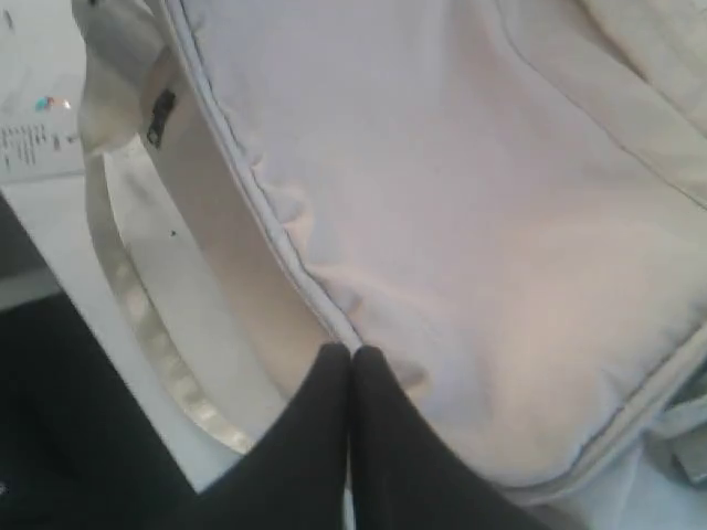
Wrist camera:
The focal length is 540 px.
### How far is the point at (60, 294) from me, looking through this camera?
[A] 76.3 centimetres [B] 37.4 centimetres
B

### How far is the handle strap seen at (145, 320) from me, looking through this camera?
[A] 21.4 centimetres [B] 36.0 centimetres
B

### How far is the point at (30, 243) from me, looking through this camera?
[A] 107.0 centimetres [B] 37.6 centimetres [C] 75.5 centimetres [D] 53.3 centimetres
B

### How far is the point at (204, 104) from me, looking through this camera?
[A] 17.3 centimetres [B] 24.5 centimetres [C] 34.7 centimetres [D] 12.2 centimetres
B

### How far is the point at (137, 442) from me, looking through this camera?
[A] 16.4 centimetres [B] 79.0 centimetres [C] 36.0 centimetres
C

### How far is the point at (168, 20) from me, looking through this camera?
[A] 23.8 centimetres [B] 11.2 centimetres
A

